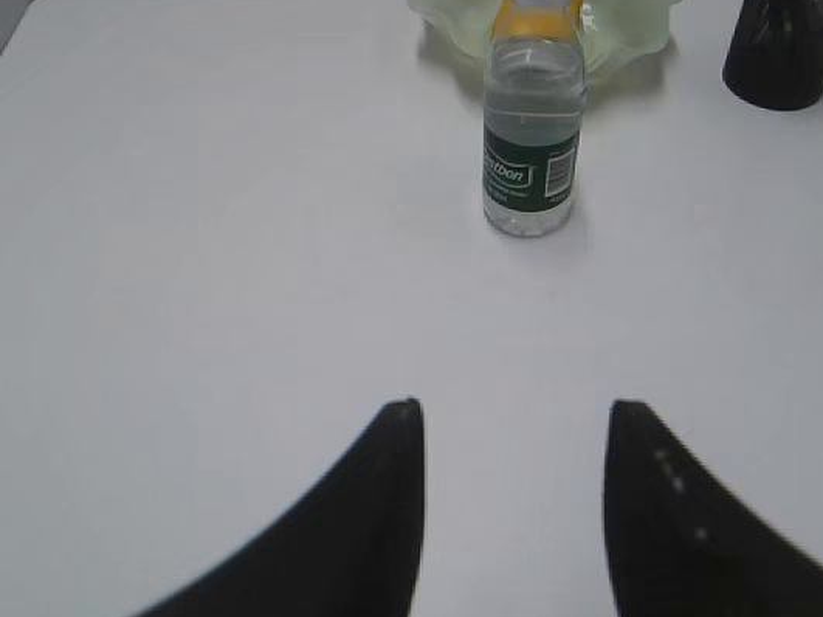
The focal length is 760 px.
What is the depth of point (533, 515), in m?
0.366
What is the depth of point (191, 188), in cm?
50.6
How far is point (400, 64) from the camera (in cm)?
60.7
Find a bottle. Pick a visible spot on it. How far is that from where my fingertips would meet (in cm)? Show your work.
Where the fingertips would meet: pixel (510, 453), depth ~ 12.0 cm
Bottle: pixel (535, 62), depth ~ 40.3 cm
Ahead = object depth - fingertip depth = 40.3 - 12.0 = 28.3 cm
Right of the fingertips ~ 1.9 cm
Down from the fingertips ~ -13.2 cm
Straight-line distance = sqrt(ahead**2 + right**2 + down**2) = sqrt(28.3**2 + 1.9**2 + (-13.2)**2) = 31.3 cm
